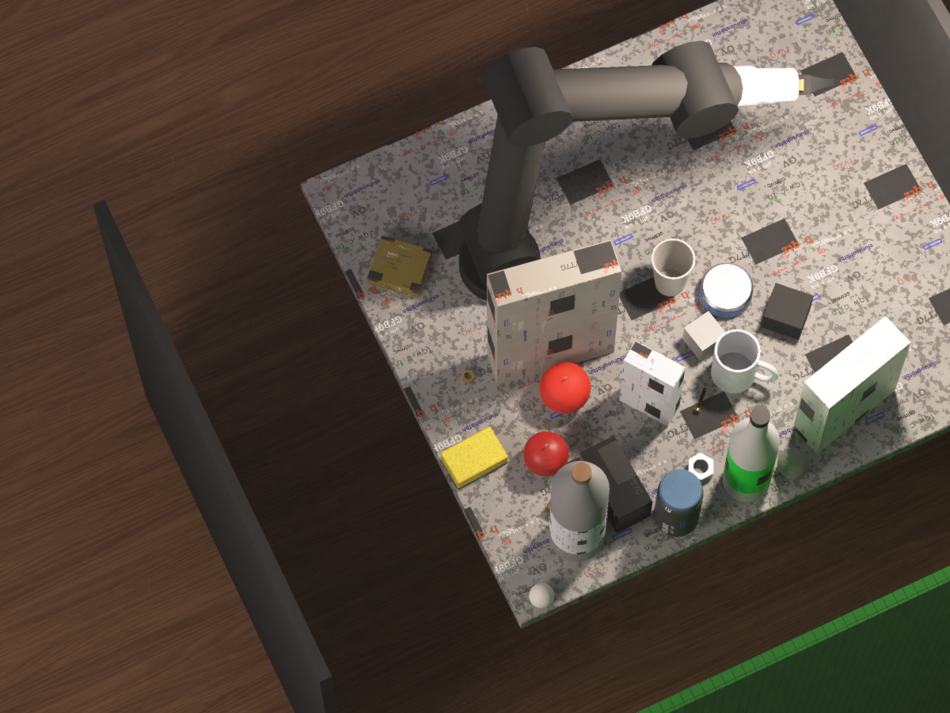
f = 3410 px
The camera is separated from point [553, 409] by 5.41 metres.
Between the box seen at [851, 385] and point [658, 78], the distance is 0.59 metres.
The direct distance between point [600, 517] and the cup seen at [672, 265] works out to 0.53 metres.
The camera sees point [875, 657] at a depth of 5.06 metres.
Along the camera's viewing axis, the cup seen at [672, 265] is 5.52 metres out.
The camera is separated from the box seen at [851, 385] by 5.24 metres.
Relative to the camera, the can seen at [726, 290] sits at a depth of 5.49 metres.
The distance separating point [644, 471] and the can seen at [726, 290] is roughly 0.33 metres.
